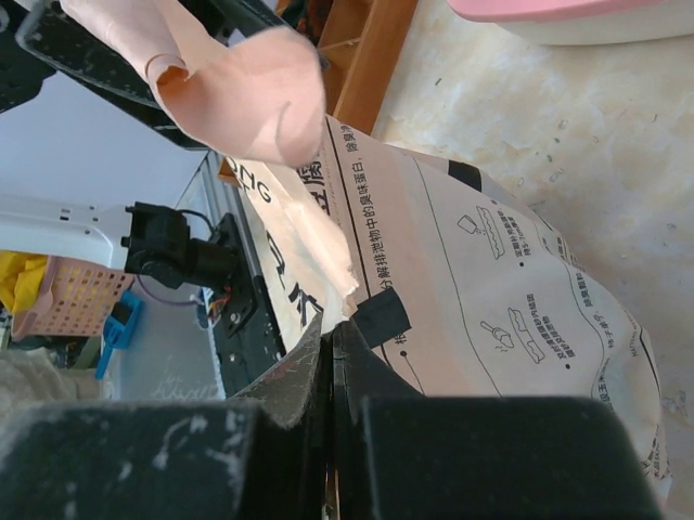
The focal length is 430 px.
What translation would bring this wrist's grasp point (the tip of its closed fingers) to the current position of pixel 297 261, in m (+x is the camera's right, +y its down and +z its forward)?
(-0.014, -0.021, 0.005)

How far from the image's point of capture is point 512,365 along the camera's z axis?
0.160m

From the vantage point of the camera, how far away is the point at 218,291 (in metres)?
0.587

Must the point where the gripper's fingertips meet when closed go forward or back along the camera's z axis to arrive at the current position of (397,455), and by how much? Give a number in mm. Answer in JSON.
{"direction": "back", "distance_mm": 117}

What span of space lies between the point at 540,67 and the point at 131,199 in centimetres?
75.3

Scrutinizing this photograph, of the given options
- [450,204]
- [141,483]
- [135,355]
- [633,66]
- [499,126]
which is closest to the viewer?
[141,483]

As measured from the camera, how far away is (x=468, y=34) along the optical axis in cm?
38.4

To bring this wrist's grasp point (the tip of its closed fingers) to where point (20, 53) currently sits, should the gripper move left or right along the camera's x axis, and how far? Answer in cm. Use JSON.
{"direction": "left", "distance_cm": 20.8}

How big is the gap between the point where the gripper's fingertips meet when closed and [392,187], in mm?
61

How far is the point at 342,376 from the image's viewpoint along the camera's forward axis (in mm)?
90

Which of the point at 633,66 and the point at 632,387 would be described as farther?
the point at 633,66

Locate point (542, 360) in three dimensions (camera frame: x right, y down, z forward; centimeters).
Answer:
(7.6, 3.7, 16.3)

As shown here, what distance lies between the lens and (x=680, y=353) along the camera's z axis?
0.218m

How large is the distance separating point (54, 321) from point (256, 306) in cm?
61.9

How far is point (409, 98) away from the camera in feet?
1.388

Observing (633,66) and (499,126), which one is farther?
(499,126)

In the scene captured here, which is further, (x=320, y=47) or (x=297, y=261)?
(x=320, y=47)

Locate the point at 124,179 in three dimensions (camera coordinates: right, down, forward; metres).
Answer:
(-0.414, -0.157, 0.785)

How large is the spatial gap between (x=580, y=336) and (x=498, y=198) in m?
0.081

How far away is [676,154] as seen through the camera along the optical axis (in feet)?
0.792

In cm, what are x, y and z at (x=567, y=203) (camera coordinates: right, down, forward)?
(14.7, -4.0, 28.1)

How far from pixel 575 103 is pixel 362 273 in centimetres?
23.7

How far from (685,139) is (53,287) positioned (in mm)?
987

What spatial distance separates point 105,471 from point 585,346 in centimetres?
18.1

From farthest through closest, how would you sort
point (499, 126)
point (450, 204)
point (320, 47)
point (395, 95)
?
point (320, 47) → point (395, 95) → point (499, 126) → point (450, 204)

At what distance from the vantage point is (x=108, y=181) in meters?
0.775

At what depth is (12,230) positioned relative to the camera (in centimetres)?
43.7
